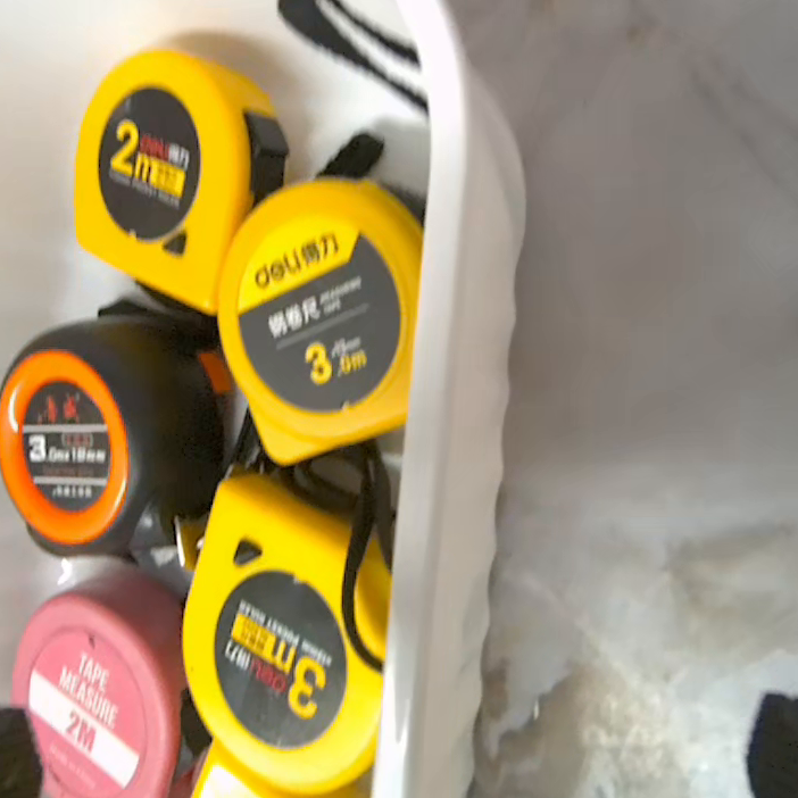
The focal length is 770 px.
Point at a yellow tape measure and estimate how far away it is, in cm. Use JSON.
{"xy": [181, 140], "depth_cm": 18.2}
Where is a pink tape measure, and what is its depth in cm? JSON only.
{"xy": [98, 674], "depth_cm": 20.0}
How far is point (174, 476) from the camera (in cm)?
18.6
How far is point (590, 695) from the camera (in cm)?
16.6
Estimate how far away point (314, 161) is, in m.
0.20
